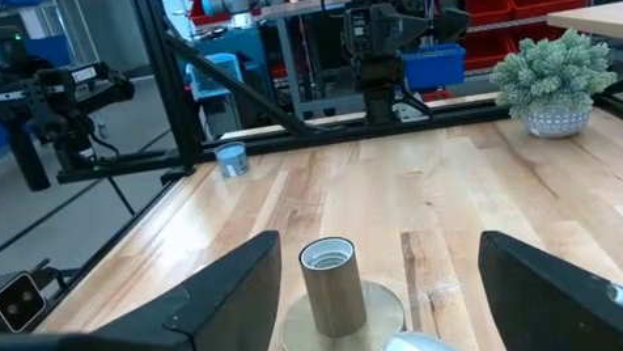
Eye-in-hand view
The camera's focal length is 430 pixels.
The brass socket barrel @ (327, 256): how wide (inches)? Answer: Best guess: 1.4 inches.
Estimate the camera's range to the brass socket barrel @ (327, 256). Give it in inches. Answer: Its depth is about 11.8 inches.
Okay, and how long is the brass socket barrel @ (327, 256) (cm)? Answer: Roughly 7.2 centimeters at its longest.
